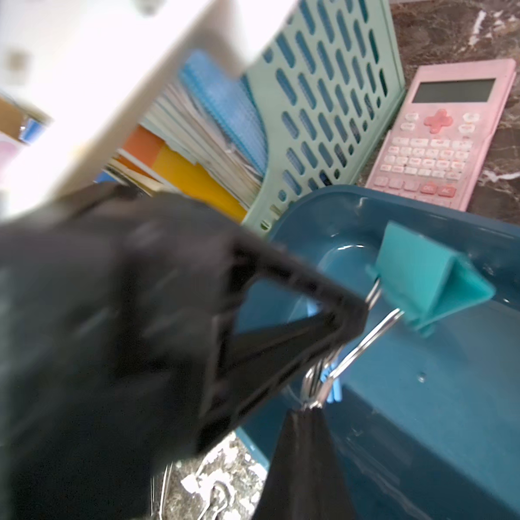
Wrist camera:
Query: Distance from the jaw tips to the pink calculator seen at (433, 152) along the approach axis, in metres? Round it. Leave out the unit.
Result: 0.18
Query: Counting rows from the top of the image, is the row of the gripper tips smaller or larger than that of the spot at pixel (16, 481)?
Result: smaller
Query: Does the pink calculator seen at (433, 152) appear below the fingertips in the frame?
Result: no
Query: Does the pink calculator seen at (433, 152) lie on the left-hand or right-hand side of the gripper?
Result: right
